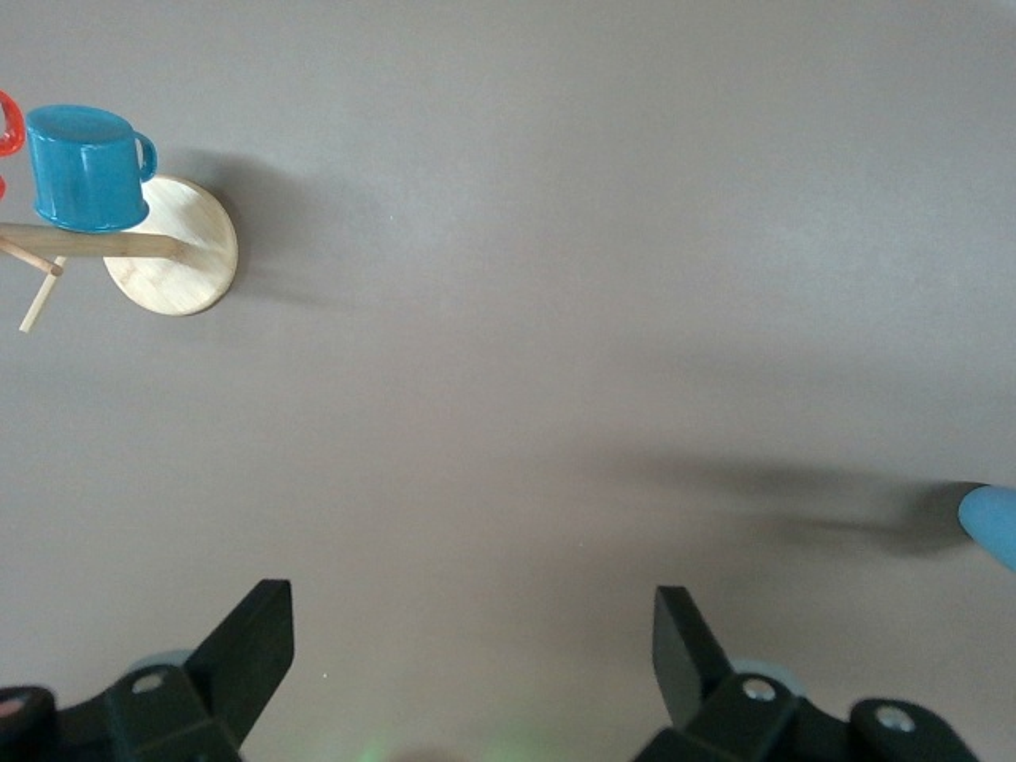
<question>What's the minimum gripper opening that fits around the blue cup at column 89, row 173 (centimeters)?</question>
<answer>9.1 centimeters</answer>
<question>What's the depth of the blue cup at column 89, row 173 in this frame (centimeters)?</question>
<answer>43.8 centimeters</answer>
